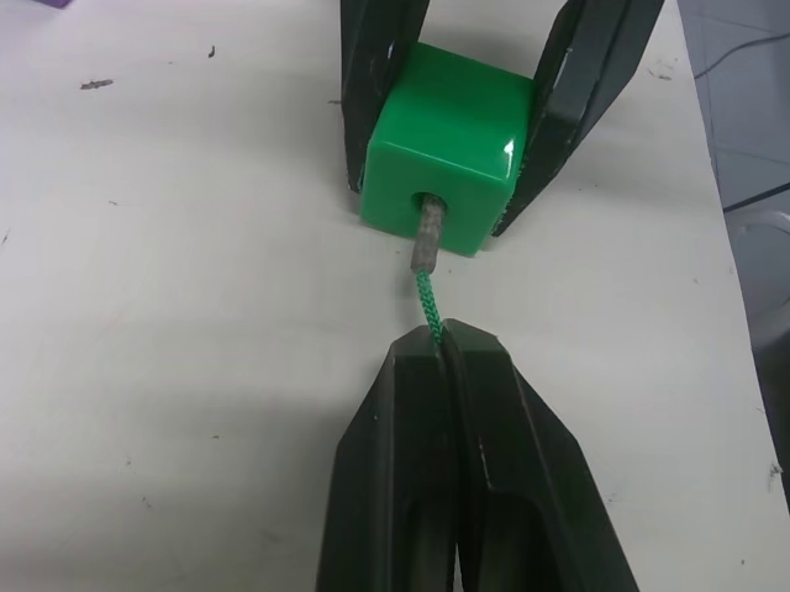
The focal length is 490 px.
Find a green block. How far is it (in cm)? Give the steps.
Location: (448, 138)
Opposite edges: (375, 127), (517, 174)
Size in the image = sqrt((517 - 375)^2 + (174 - 127)^2) = 150 px
Physical size ≈ 2.8 cm
Distance = focal length * physical size / size in the image = 490 * 2.8 / 150 = 9.1 cm
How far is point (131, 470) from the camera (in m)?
0.085
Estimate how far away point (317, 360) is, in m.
0.097
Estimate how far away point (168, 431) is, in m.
0.089
